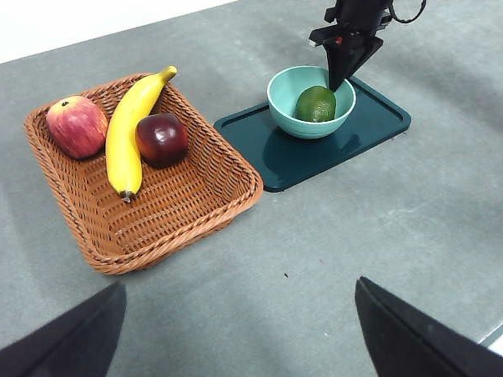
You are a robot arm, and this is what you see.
Question: If x-coordinates increased from the right edge toward the left edge, would the dark purple-brown fruit at (162, 138) have a lower x-coordinate than the red apple?
Options: no | yes
Answer: yes

Question: If this photo were flipped top-to-bottom, on which side would the red apple appear, right or left?
Options: right | left
Answer: left

Question: To tow the banana further from the centre of the photo, which side of it should the rope be tied to, left or right?
Options: right | left
Answer: left

Question: If you covered the half of the photo that doesn't show the banana, which half would stay visible, left or right?
Options: left | right
Answer: left

